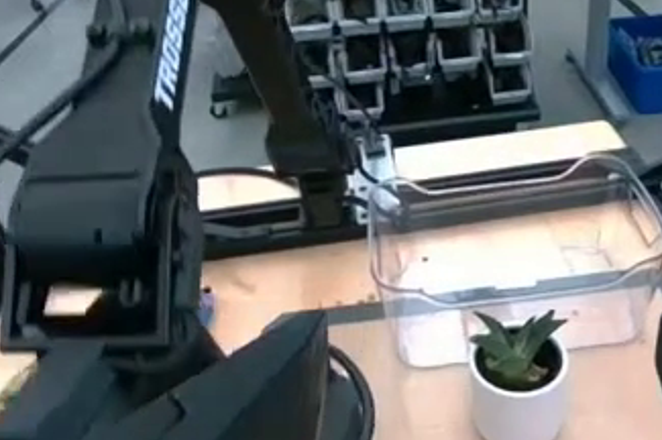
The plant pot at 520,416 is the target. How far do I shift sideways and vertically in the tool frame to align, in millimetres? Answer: 56 millimetres to the right, 249 millimetres down
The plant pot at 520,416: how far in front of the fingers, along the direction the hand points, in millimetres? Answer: Approximately 312 millimetres
